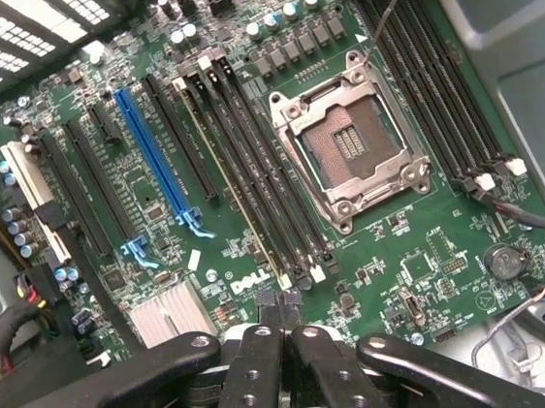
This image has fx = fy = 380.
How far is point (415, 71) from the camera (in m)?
0.238
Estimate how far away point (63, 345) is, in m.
0.231
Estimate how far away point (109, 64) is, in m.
0.256
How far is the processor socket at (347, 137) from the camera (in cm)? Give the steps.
True size: about 8.3 cm
Edges: (319, 85), (382, 200)
Apparent size = sqrt((382 - 319)^2 + (200 - 85)^2) = 131 px
Depth = focal length * true size / apparent size = 380 * 8.3 / 131 = 24.1 cm
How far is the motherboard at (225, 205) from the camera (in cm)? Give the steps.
True size: about 30.3 cm
Edges: (61, 288), (477, 78)
Apparent size = sqrt((477 - 61)^2 + (288 - 78)^2) = 466 px
Depth = focal length * true size / apparent size = 380 * 30.3 / 466 = 24.7 cm
